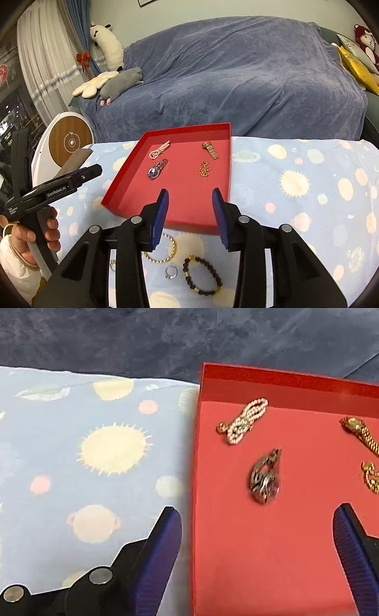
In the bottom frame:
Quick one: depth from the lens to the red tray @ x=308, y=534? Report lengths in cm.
It's 24.5 centimetres away.
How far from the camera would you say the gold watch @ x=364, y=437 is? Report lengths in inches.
Approximately 12.2 inches.
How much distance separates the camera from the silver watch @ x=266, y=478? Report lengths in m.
Approximately 0.263 metres.
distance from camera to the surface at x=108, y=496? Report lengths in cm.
26.0 centimetres or so.
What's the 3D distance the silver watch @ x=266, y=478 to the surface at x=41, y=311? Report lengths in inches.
The distance is about 29.7 inches.
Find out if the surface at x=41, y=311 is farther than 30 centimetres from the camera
yes
